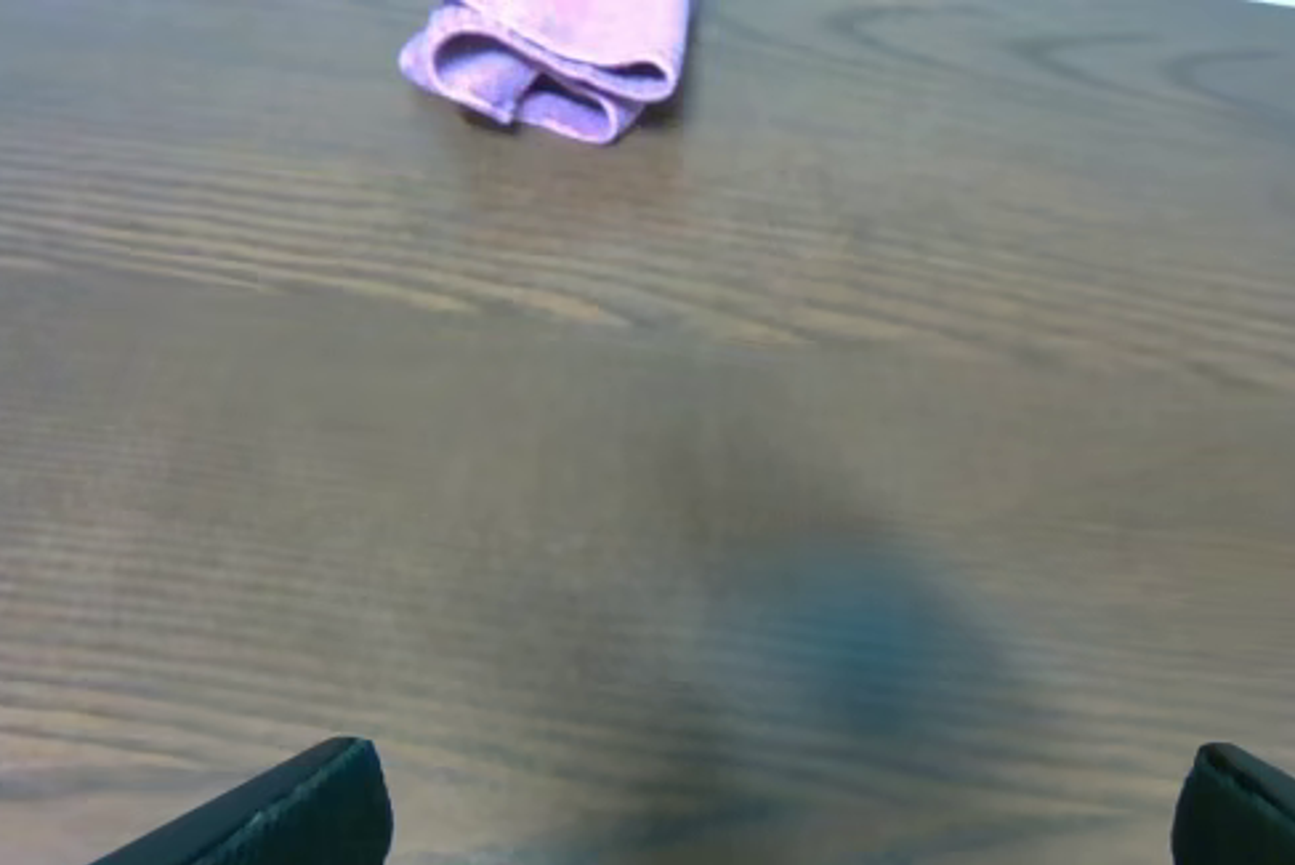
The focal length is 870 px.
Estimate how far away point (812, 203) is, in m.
0.401
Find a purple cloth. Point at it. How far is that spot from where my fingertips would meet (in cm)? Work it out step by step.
Where the fingertips would meet: pixel (766, 787), depth ≈ 9.5 cm
Purple cloth: pixel (559, 65), depth ≈ 37.0 cm
Forward = object depth - fingertip depth = 37.0 - 9.5 = 27.5 cm
Right of the fingertips ≈ -9.2 cm
Down from the fingertips ≈ -21.2 cm
Distance = √(forward² + right² + down²) = √(27.5² + (-9.2)² + (-21.2)²) = 35.9 cm
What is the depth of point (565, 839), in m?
0.240
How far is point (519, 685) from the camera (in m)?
0.262
